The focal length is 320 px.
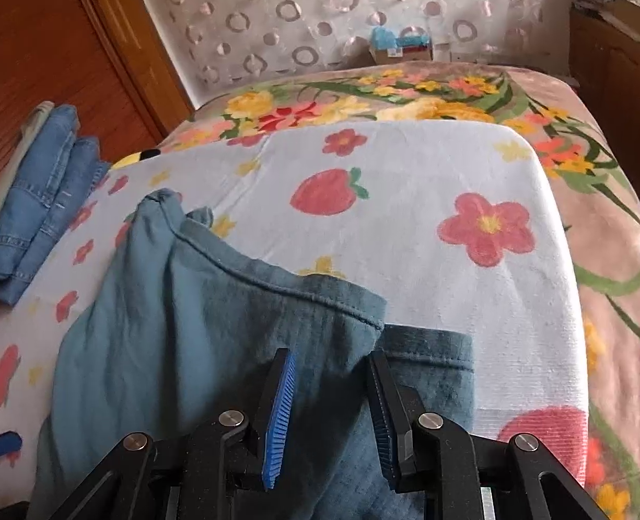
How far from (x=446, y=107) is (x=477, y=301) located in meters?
0.85

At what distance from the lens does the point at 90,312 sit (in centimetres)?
17.5

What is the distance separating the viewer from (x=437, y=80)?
91.6cm

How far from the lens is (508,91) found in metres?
0.80

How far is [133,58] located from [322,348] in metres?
2.21

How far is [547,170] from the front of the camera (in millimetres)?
539

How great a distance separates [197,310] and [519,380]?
0.509ft

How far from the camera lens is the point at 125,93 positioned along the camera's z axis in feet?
3.22

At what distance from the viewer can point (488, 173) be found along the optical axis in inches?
7.39

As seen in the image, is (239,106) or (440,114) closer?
(440,114)

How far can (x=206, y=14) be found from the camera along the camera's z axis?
1490 millimetres

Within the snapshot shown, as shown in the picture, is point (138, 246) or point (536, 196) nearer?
point (536, 196)

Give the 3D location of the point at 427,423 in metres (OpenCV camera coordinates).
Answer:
(0.028, 0.042, 0.072)

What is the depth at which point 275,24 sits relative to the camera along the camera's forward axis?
5.012 feet

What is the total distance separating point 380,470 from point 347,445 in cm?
1.6

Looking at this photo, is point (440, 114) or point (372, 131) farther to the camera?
point (440, 114)

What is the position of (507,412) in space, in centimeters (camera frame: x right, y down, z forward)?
(7.4, 6.0, 10.2)

